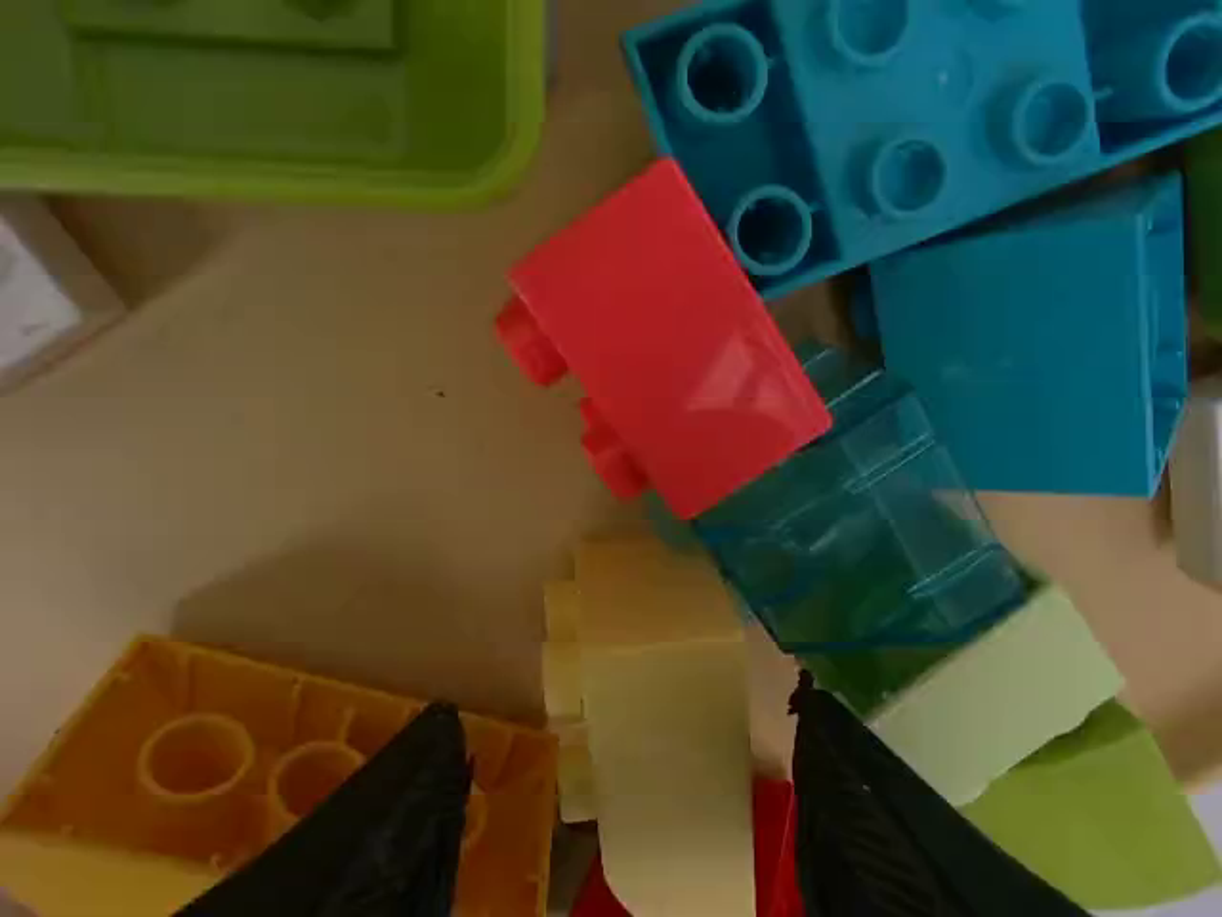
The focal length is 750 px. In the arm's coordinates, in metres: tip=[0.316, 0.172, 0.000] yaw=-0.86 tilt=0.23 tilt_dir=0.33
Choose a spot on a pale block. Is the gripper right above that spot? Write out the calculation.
Pale block: pixel (671, 765)
Where the gripper would land: (631, 736)
Error right in the picture ≈ 0.004 m
Error up in the picture ≈ 0.002 m
Picture right, in the arm's axes = (cos(yaw), sin(yaw)) = (cos(-0.86), sin(-0.86)) = (0.652, -0.758)
Picture up, in the arm's axes = (-sin(yaw), cos(yaw)) = (0.758, 0.652)
Move = error right × picture right + error up × picture up = 0.004 × (0.652, -0.758) + 0.002 × (0.758, 0.652) = (0.004, -0.002) m
Target = tip + move = (0.316, 0.172) + (0.004, -0.002) = (0.320, 0.170) m
Length of the move = √(0.004² + (-0.002)²) = 0.004 m
Lined up (within 0.02 m)? 0.004 < 0.02, so yes
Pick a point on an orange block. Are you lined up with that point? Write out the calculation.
Orange block: pixel (251, 725)
Where the gripper would land: (631, 736)
Error right in the picture ≈ -0.055 m
Error up in the picture ≈ -0.007 m
Picture right, in the arm's axes = (cos(yaw), sin(yaw)) = (cos(-0.86), sin(-0.86)) = (0.652, -0.758)
Picture up, in the arm's axes = (-sin(yaw), cos(yaw)) = (0.758, 0.652)
Move = error right × picture right + error up × picture up = -0.055 × (0.652, -0.758) + (-0.007) × (0.758, 0.652) = (-0.041, 0.037) m
Target = tip + move = (0.316, 0.172) + (-0.041, 0.037) = (0.275, 0.209) m
Length of the move = √((-0.041)² + 0.037²) = 0.055 m
Lined up (within 0.02 m)? 0.055 ≥ 0.02, so no
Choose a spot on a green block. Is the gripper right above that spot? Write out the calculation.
Green block: pixel (993, 696)
Where the gripper would land: (631, 736)
Error right in the picture ≈ 0.043 m
Error up in the picture ≈ 0.007 m
Picture right, in the arm's axes = (cos(yaw), sin(yaw)) = (cos(-0.86), sin(-0.86)) = (0.652, -0.758)
Picture up, in the arm's axes = (-sin(yaw), cos(yaw)) = (0.758, 0.652)
Move = error right × picture right + error up × picture up = 0.043 × (0.652, -0.758) + 0.007 × (0.758, 0.652) = (0.033, -0.028) m
Target = tip + move = (0.316, 0.172) + (0.033, -0.028) = (0.349, 0.144) m
Length of the move = √(0.033² + (-0.028)²) = 0.043 m
Lined up (within 0.02 m)? 0.043 ≥ 0.02, so no
